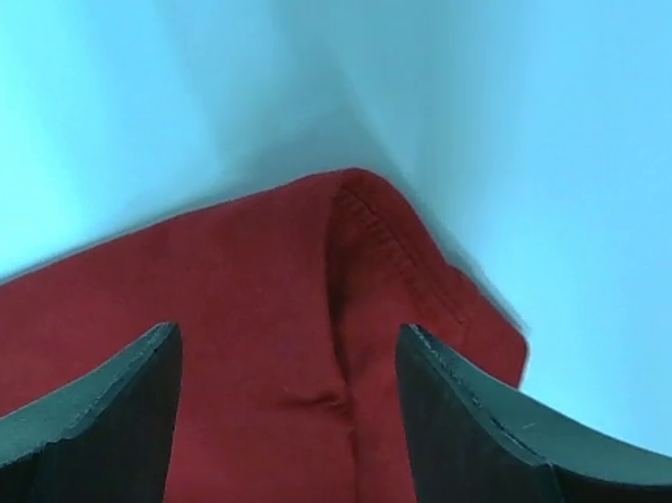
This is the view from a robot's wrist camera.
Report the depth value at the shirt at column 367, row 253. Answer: 7.2 inches
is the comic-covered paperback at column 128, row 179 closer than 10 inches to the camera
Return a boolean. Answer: no comic-covered paperback in view
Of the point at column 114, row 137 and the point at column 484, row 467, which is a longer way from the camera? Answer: the point at column 114, row 137
